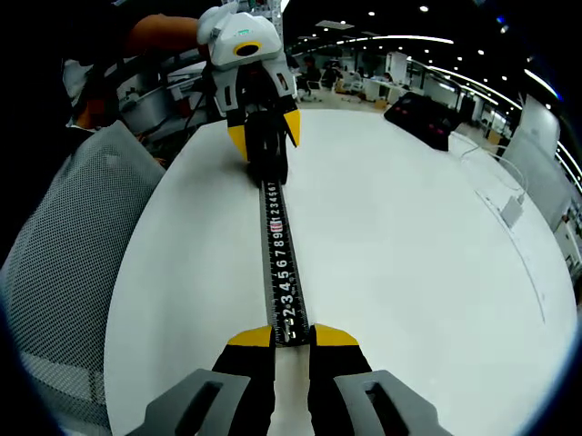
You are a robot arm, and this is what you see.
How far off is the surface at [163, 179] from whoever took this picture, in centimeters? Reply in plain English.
The z-distance from the camera to the surface at [163, 179] is 26.9 cm.
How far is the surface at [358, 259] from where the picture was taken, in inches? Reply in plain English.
The surface at [358, 259] appears at a camera distance of 6.4 in.
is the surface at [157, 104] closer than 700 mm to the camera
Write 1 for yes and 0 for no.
0
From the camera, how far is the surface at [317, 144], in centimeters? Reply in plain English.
The surface at [317, 144] is at a depth of 29.6 cm.
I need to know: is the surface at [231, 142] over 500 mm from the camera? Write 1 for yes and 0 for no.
0
